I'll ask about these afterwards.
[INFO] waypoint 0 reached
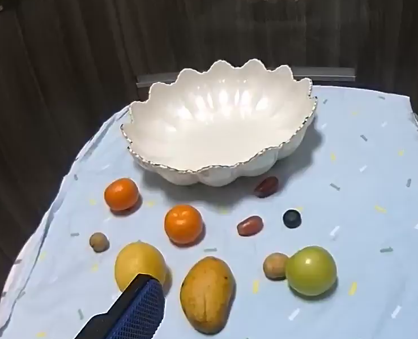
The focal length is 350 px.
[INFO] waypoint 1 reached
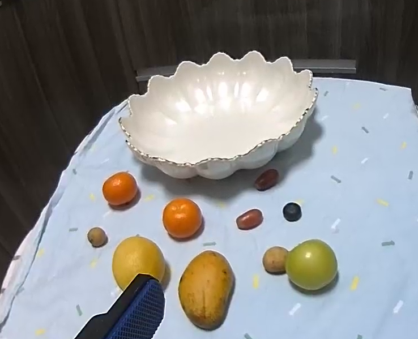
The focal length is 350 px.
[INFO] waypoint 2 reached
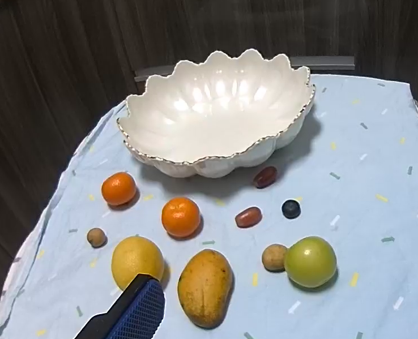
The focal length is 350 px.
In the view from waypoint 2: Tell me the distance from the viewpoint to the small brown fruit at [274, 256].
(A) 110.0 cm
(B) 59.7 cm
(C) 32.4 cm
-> (C)
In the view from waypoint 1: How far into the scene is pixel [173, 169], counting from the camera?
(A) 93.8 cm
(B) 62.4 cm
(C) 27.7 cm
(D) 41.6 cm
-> (D)
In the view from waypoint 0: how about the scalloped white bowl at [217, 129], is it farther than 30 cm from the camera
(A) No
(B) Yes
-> (B)
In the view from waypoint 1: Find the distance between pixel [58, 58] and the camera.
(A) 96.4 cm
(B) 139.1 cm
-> (A)
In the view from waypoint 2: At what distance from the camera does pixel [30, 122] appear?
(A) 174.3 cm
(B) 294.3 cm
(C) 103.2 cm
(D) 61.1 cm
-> (C)
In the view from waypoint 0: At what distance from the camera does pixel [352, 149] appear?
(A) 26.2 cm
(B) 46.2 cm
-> (B)
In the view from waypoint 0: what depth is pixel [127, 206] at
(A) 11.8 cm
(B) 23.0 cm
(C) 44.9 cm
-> (C)
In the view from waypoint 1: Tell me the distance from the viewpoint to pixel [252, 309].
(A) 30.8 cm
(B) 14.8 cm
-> (A)
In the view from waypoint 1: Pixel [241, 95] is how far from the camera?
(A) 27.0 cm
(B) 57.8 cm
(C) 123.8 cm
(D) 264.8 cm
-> (B)
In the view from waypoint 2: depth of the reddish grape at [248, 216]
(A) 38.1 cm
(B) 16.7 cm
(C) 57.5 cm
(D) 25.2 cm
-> (A)
